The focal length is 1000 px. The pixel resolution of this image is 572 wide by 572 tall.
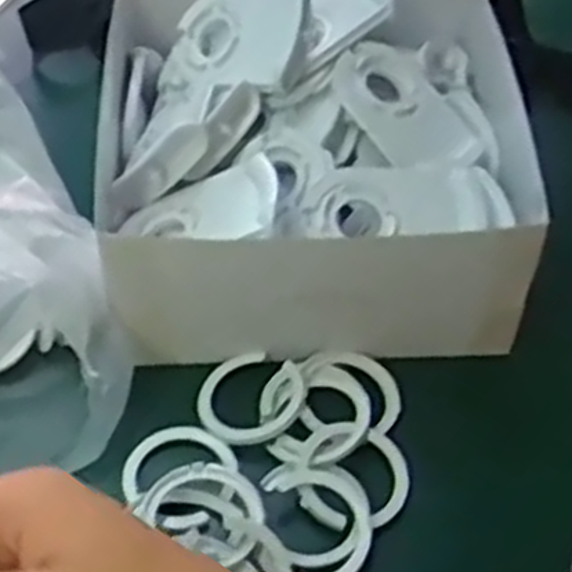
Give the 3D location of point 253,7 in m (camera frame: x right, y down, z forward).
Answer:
(-0.017, -0.145, 0.527)

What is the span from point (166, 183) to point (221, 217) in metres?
0.035

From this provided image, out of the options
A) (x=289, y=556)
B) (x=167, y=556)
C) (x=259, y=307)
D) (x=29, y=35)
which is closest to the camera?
(x=167, y=556)

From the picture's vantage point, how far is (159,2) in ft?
1.874

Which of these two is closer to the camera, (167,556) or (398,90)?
(167,556)

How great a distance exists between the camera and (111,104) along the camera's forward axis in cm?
55.9

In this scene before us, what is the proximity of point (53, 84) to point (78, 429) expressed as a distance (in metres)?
0.286

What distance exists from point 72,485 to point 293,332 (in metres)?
0.183

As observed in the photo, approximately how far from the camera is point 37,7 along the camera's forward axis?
0.664 m

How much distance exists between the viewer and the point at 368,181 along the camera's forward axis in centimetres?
47.9

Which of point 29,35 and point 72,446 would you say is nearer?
point 72,446

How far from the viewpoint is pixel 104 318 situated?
0.481m

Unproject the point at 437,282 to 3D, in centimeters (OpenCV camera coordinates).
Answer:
(6.9, -0.2, 45.9)

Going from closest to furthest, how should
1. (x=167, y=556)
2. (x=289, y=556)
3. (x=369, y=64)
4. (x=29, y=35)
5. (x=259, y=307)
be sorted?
(x=167, y=556)
(x=289, y=556)
(x=259, y=307)
(x=369, y=64)
(x=29, y=35)

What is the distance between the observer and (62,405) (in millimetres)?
467

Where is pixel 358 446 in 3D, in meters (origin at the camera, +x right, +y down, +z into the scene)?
(0.034, 0.074, 0.463)

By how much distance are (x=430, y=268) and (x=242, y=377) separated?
0.359ft

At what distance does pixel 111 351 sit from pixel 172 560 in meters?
0.185

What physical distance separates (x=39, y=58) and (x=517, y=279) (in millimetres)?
365

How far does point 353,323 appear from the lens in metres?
0.480

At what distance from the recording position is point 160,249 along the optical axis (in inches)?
17.13

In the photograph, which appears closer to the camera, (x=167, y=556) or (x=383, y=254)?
(x=167, y=556)

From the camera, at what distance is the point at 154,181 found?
0.482m
